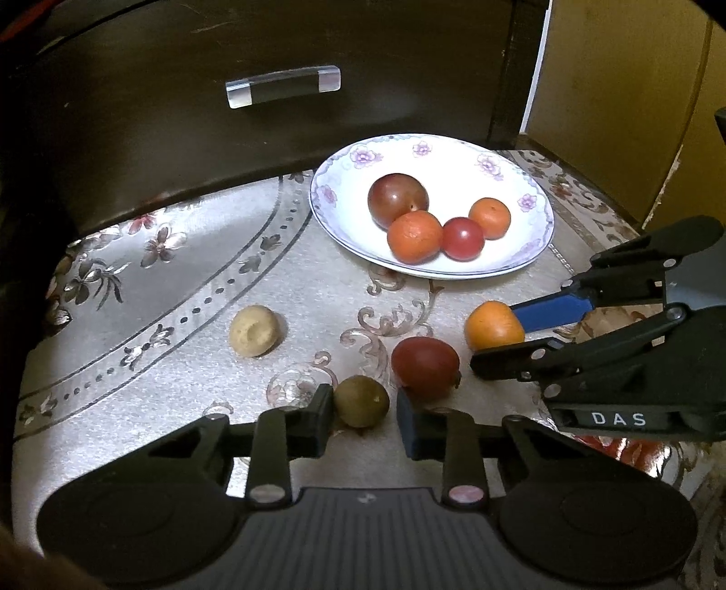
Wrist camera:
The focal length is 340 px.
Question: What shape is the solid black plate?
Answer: The plate is white with purple flowers, and it's round.

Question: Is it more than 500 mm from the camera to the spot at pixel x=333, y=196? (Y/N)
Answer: N

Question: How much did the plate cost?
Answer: The photo doesn't show what the plate cost.

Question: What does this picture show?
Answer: Black gripper jaws reach around a small olive-colored round item on a patterned table covering, with other small round fruit-like items nearby and on a floral plate, and a second black gripper at the right holding an orange one.

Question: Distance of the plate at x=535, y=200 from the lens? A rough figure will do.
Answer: About 229 mm

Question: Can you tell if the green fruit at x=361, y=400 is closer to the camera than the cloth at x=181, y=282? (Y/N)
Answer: Y

